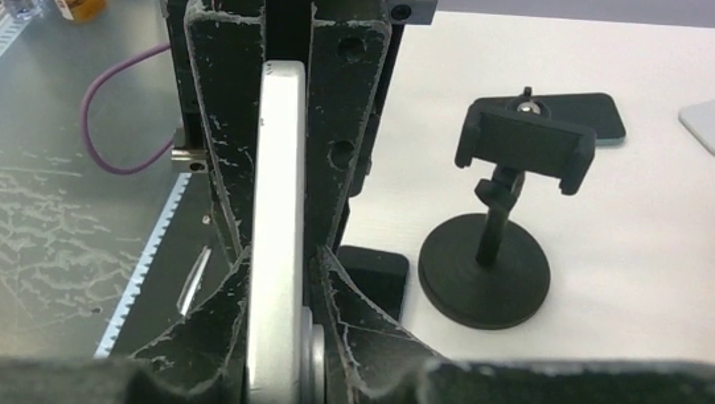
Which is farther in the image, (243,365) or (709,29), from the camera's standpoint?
(709,29)

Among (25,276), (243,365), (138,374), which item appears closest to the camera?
(138,374)

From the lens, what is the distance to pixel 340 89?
0.529 ft

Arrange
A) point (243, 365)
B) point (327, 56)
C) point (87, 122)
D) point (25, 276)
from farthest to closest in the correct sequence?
point (87, 122)
point (25, 276)
point (327, 56)
point (243, 365)

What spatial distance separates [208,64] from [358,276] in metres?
0.384

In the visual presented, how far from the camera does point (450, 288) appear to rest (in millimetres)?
501

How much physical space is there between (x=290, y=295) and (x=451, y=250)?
1.429 ft

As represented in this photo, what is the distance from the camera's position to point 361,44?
0.512ft

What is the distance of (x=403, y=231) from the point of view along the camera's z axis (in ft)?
1.823

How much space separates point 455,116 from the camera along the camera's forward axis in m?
0.647

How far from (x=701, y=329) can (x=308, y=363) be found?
1.633 feet

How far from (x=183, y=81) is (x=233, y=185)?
3.8cm

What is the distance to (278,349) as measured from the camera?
0.301 feet

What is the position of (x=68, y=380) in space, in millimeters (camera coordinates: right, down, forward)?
(-18, 11, 33)

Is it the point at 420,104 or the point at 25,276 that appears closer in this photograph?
the point at 25,276

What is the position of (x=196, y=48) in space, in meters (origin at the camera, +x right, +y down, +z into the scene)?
(-0.043, -0.041, 0.148)

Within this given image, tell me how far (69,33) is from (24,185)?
0.276 metres

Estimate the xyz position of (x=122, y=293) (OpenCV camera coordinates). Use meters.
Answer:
(-0.220, 0.086, 0.515)

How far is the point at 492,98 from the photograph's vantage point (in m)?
0.646

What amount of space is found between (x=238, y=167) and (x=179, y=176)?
45.8cm

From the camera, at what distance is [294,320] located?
0.095m

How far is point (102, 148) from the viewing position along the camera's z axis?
627 millimetres

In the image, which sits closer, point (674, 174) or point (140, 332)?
point (140, 332)
